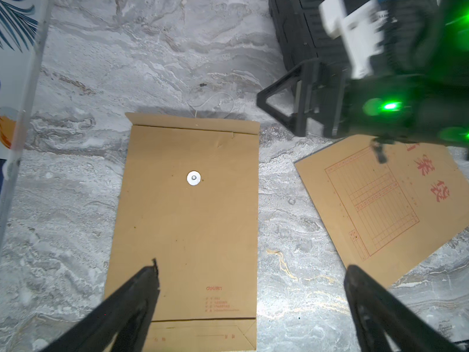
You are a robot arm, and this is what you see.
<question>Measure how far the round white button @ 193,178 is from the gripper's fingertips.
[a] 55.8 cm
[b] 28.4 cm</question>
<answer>b</answer>
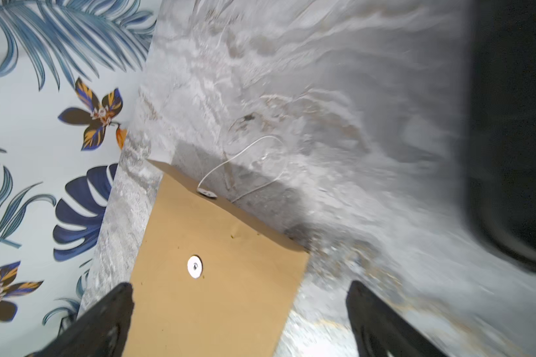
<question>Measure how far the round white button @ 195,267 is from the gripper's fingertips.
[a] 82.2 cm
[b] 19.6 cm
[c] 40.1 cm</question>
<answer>b</answer>
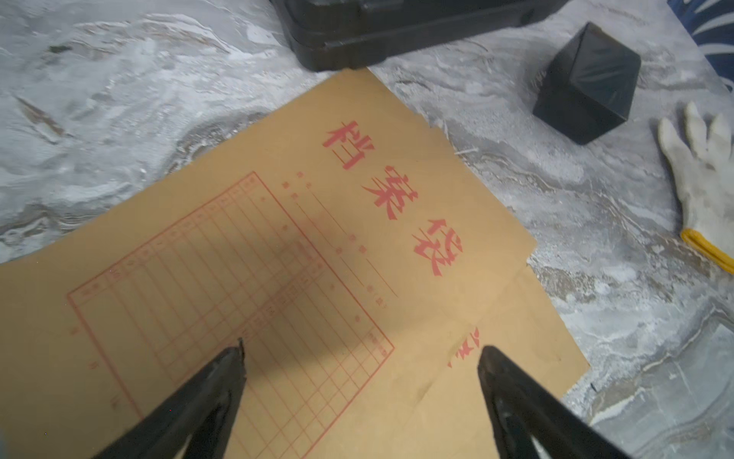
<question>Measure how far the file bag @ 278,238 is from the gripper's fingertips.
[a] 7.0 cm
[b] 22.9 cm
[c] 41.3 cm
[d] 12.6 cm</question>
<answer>d</answer>
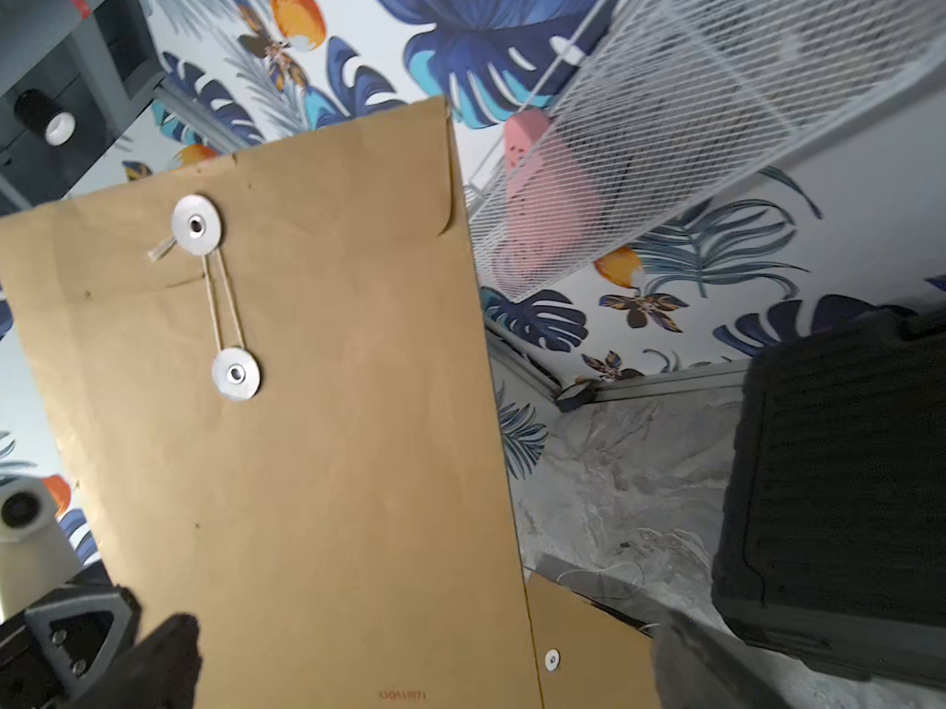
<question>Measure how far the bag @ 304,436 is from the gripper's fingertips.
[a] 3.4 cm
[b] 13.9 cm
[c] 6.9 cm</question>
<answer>b</answer>
